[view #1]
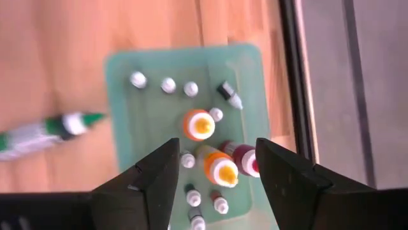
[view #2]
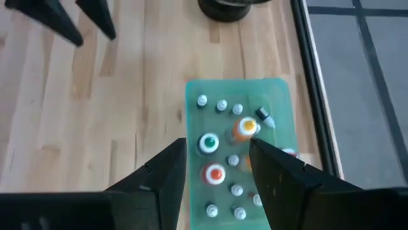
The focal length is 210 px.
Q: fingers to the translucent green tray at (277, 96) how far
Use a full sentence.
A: The translucent green tray at (277, 96) sits 365 mm from the gripper's fingertips.
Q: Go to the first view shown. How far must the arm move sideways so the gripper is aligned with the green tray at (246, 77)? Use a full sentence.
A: The sideways correction needed to align the end effector with the green tray at (246, 77) is 54 mm to the right.
